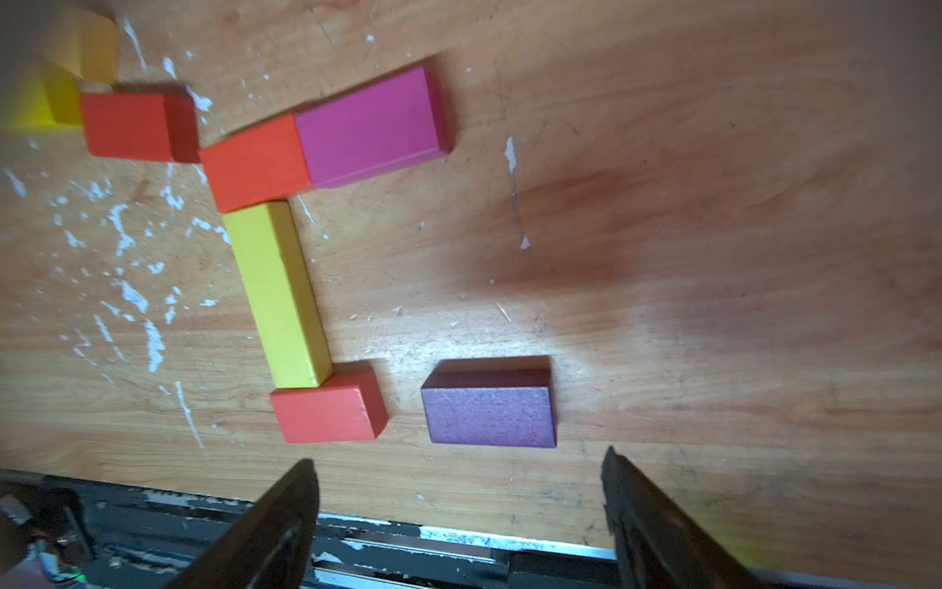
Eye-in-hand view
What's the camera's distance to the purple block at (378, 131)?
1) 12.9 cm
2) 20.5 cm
1)

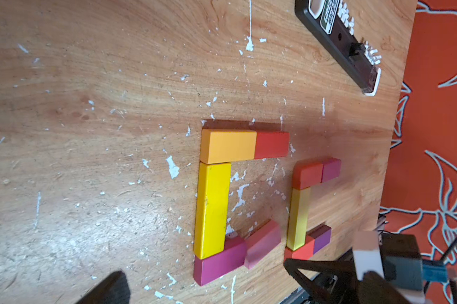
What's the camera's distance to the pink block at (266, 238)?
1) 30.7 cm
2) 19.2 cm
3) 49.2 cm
1)

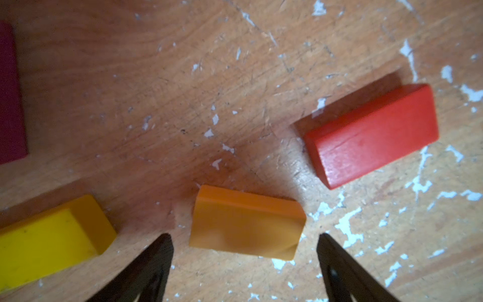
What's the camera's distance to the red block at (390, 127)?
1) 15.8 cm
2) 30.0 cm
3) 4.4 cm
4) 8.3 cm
4)

